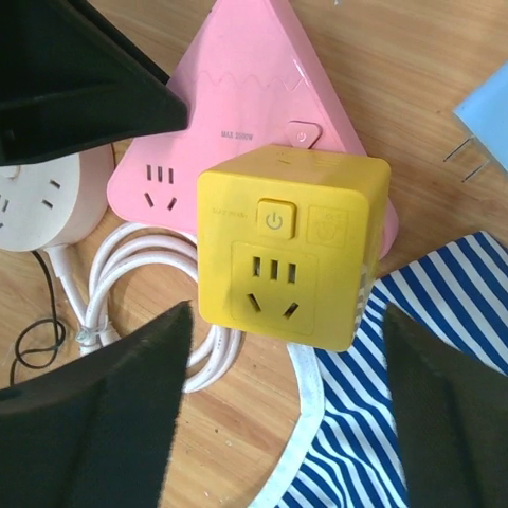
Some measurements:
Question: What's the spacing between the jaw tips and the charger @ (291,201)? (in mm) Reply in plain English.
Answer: Measured at the fingertips, my distance to the charger @ (291,201) is 36 millimetres.

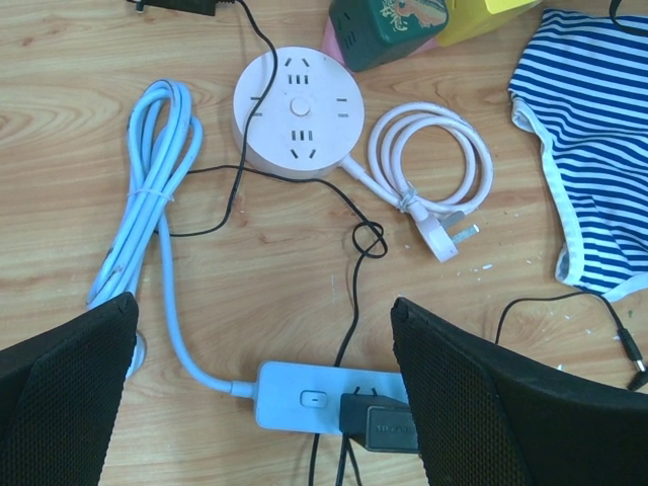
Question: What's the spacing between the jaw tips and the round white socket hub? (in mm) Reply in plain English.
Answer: Measured at the fingertips, my distance to the round white socket hub is 214 millimetres.

